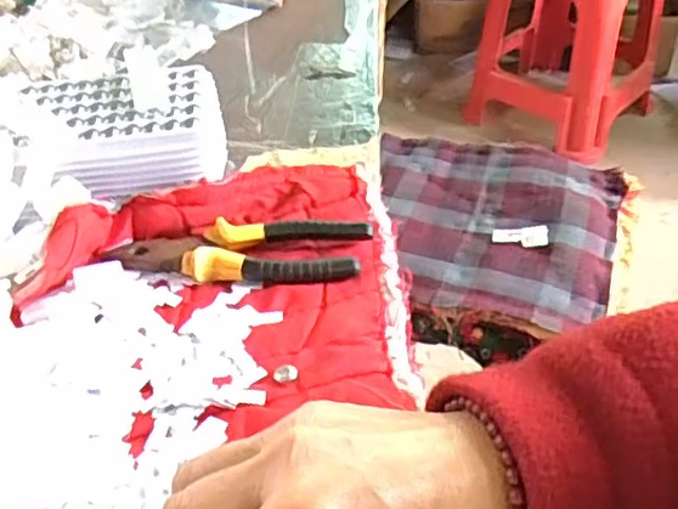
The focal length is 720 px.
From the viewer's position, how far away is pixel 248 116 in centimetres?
55.7

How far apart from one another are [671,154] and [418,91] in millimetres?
720

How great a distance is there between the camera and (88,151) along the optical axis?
1.360 ft

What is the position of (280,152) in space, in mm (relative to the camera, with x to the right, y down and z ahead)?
(-42, -73, 517)

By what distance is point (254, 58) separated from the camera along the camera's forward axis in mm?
626

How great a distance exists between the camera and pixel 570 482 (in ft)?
0.763

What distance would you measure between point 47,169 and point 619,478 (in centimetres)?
32.8

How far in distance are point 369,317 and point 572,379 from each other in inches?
5.48

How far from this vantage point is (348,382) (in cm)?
34.4

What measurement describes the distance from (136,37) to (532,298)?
44.7cm

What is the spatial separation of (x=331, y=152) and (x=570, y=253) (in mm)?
347

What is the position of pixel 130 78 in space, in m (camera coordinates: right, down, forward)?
(-0.133, -0.112, 0.461)

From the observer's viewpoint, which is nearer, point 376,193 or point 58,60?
point 376,193

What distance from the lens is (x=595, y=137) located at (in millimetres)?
1787

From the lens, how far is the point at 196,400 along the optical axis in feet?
1.104

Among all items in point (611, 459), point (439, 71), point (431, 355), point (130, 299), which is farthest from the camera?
point (439, 71)

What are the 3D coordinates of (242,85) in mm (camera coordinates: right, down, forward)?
(-79, -139, 593)

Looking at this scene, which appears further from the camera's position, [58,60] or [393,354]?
[58,60]

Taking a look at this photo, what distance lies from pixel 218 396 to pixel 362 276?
10.7 centimetres

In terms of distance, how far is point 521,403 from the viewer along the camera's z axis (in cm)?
24.6

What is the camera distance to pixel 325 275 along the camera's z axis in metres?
0.397

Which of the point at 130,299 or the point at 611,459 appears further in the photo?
the point at 130,299

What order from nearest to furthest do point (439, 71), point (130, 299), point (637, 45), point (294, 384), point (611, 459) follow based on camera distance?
point (611, 459) < point (294, 384) < point (130, 299) < point (637, 45) < point (439, 71)
